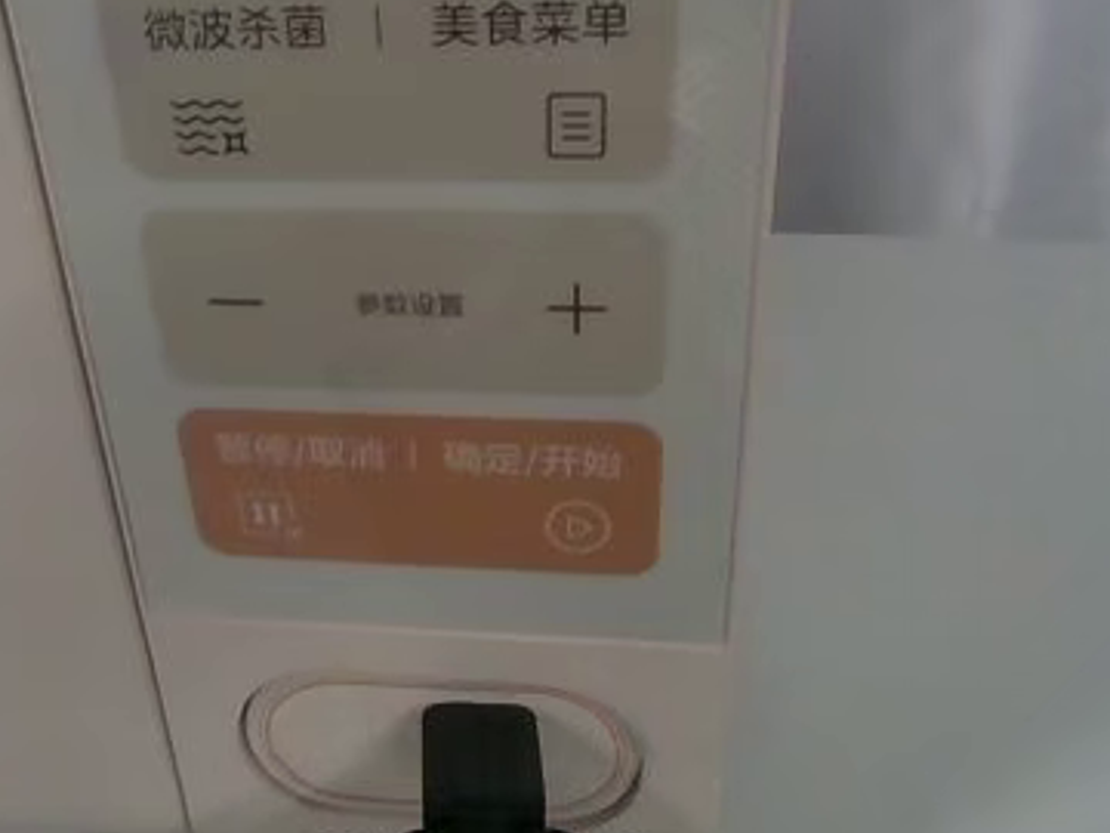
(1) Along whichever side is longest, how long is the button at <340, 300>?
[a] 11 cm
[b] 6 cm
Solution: [b]
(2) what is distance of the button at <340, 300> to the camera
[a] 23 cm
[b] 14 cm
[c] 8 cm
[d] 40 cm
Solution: [b]
